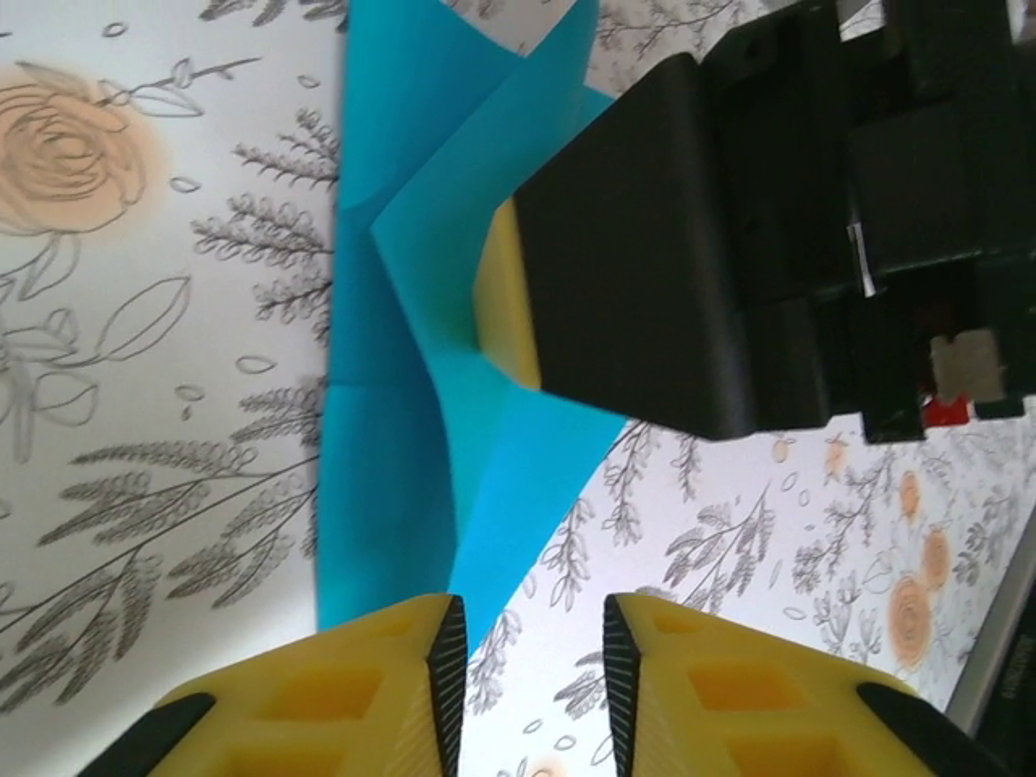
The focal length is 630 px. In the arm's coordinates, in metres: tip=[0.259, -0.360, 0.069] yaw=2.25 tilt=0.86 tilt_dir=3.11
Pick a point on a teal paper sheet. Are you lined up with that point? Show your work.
Teal paper sheet: at (455, 468)
Spot straight below the gripper: (385, 583)
Error right in the picture ≈ 0.017 m
Error up in the picture ≈ 0.025 m
Picture right, in the arm's axes = (cos(yaw), sin(yaw)) = (cos(2.25), sin(2.25)) = (-0.628, 0.778)
Picture up, in the arm's axes = (-sin(yaw), cos(yaw)) = (-0.778, -0.628)
Move = error right · picture right + error up · picture up = 0.017 · (-0.628, 0.778) + 0.025 · (-0.778, -0.628) = (-0.030, -0.002) m
Target = tip + move = (0.259, -0.360) + (-0.030, -0.002) = (0.229, -0.362) m
Length of the move = √((-0.030)² + (-0.002)²) = 0.030 m
Lined up (within 0.02 m)? 0.030 ≥ 0.02, so no
